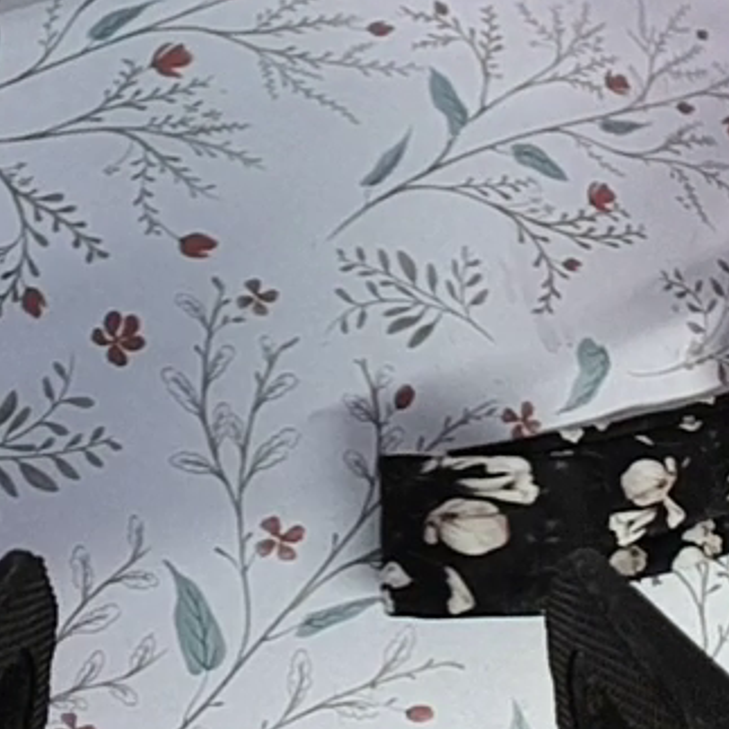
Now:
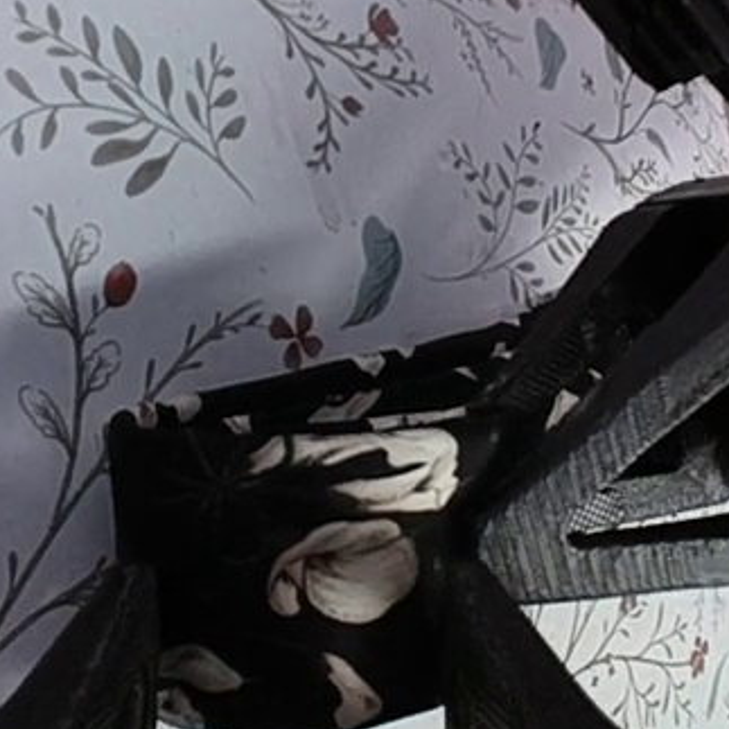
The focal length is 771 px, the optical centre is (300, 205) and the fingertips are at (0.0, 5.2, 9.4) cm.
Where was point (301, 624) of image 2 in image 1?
[437, 550]
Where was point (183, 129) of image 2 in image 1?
[445, 304]
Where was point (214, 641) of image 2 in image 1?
[400, 558]
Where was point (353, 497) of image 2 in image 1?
[467, 487]
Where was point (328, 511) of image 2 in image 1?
[453, 492]
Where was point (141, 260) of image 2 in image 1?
[417, 382]
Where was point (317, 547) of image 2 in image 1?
[447, 510]
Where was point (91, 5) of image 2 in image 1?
[382, 241]
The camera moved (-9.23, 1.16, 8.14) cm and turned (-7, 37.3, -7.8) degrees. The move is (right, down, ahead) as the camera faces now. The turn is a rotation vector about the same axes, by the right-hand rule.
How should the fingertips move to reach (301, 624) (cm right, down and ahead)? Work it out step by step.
In image 1: (437, 550)
Lens distortion: large, but it has little effect on this depth
Without the rotation = (437, 550) rotated by (7, -37.3, 7.8) degrees = (-138, 454)
Disparity in x = -138 - 301 = -439 px
Pixels from centre = -138 - 300 = -438 px
Depth = (focal length * move right - pixels from centre * move ahead) / disparity = (771 * (-9.23) - (-438) * 8.14) / (-439) = (-7116.33 - (-3565.32)) / (-439) = -3551.01 / (-439) = 8.1 cm
Right of the camera ~ 0.0 cm
Down from the camera ~ 4.9 cm
Offset = (right, down, depth) - fingertips = (0.0, 4.9, 8.1) - (0.0, 5.2, 9.4) = (0.0, -0.3, -1.3) cm
Between the fingers? yes
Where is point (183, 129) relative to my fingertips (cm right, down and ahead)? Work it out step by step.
In image 1: (445, 304)
Lens distortion: small
Without the rotation = (445, 304) rotated by (7, -37.3, 7.8) degrees = (-95, 194)
Disparity in x = -95 - 183 = -278 px
Pixels from centre = -95 - 300 = -395 px
Depth = (focal length * move right - pixels from centre * move ahead) / disparity = (771 * (-9.23) - (-395) * 8.14) / (-278) = (-7116.33 - (-3215.3)) / (-278) = -3901.03 / (-278) = 14.0 cm
Right of the camera = (x - centre x) * depth / focal length = (183 - 300) * 14.0 / 771 = -2.1 cm
Down from the camera = (y - centre y) * depth / focal length = (129 - 205) * 14.0 / 771 = -1.4 cm
Offset = (right, down, depth) - fingertips = (-2.1, -1.4, 14.0) - (0.0, 5.2, 9.4) = (-2.1, -6.6, 4.6) cm
Between the fingers? no
